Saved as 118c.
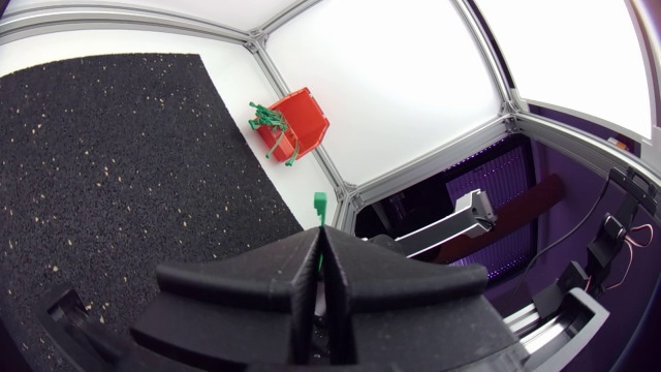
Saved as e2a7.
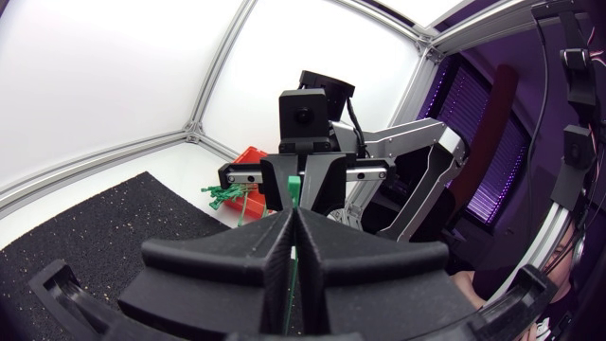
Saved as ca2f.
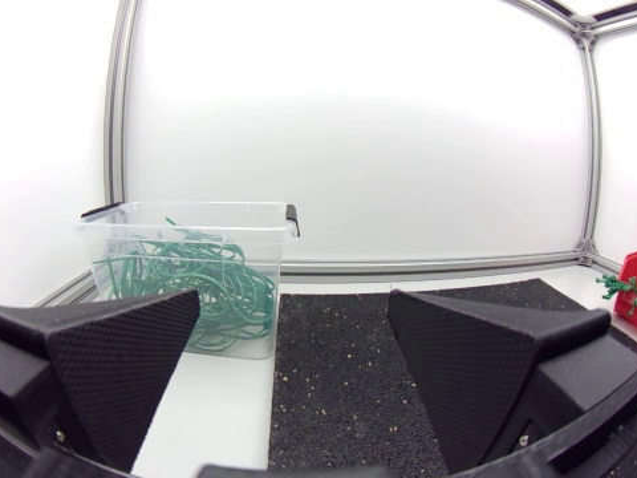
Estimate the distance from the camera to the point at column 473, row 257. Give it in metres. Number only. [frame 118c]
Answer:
2.79
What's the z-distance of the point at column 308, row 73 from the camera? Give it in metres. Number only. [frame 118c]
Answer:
0.79
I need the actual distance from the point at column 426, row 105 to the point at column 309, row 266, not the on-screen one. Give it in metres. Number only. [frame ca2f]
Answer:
0.43
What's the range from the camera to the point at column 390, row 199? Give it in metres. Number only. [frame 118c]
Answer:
1.94
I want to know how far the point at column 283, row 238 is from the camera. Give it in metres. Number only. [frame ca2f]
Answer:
0.30
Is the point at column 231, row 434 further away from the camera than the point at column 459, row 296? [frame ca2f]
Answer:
no
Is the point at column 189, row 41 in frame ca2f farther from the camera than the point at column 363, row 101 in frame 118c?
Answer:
no
